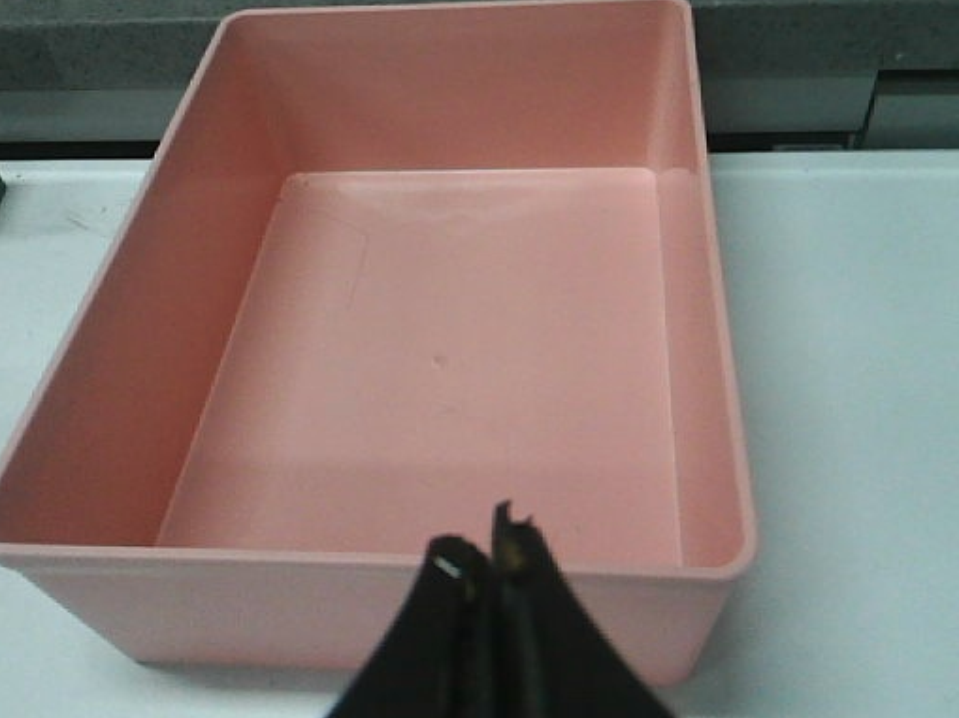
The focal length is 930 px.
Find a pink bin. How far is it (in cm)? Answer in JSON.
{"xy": [407, 291], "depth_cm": 48.0}
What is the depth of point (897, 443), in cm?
39.8
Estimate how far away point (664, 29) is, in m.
0.465
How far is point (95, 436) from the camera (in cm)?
35.0
